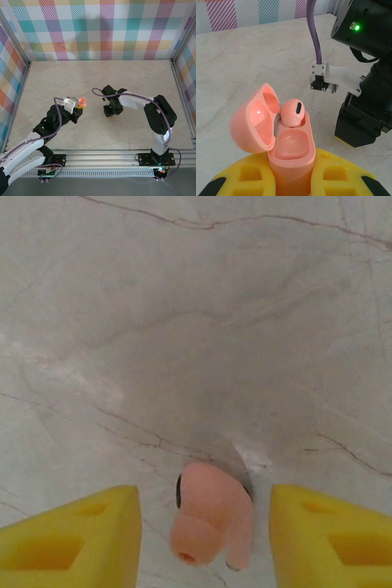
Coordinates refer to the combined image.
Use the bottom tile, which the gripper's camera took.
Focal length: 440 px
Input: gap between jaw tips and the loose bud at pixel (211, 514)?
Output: 0.008 meters
